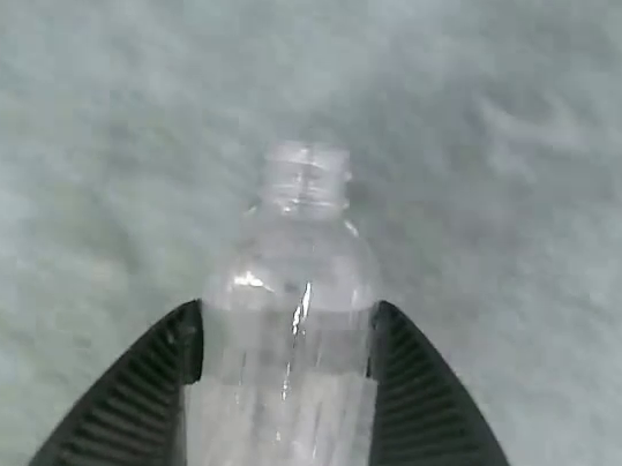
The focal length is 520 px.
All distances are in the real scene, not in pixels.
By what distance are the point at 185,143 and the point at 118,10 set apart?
0.112 feet

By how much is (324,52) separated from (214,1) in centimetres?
2.9

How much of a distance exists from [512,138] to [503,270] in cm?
3.6

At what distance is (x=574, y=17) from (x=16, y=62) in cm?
14.0

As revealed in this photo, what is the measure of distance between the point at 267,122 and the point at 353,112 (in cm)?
2.3

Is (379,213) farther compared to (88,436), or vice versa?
(379,213)

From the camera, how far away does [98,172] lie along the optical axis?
0.430 ft

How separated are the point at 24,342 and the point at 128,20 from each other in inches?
3.42

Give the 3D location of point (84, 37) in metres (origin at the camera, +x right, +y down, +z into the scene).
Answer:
(-0.054, -0.047, 0.124)

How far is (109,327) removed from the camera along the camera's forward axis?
0.139 metres

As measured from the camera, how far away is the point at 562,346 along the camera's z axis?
0.151 m

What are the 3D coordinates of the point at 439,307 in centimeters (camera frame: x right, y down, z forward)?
(3.6, 2.1, 14.5)

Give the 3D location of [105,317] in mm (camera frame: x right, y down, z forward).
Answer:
(-55, 23, 138)

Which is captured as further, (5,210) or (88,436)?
(5,210)

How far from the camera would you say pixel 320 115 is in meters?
0.134

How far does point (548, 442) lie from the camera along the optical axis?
0.520ft

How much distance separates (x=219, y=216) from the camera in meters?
0.136

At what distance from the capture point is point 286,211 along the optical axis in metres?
0.133

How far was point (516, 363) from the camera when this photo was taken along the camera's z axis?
0.495ft

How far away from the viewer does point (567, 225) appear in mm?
144
